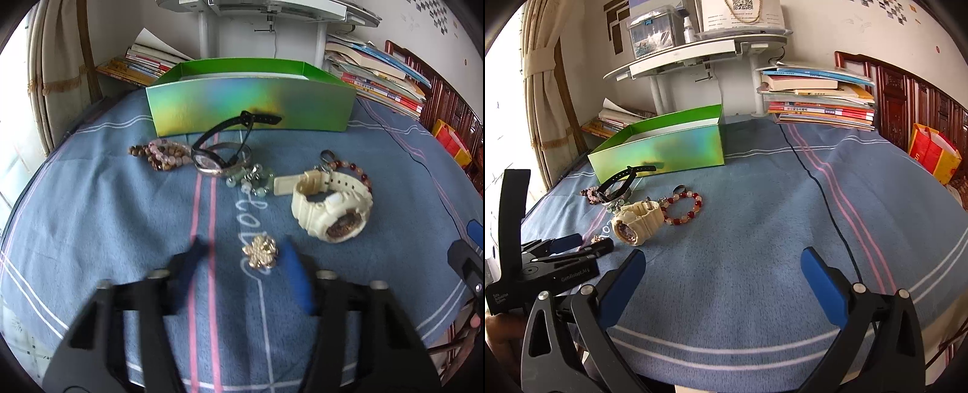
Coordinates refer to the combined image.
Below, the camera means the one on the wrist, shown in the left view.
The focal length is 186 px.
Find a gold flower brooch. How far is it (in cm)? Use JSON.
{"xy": [259, 251], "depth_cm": 11.6}
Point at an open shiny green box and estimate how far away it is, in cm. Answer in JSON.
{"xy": [247, 105], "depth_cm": 20.8}
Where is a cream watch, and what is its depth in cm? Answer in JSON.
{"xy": [331, 209], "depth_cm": 10.7}
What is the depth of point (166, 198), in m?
0.16
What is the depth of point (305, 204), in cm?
12.0
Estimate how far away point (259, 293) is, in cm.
10.5
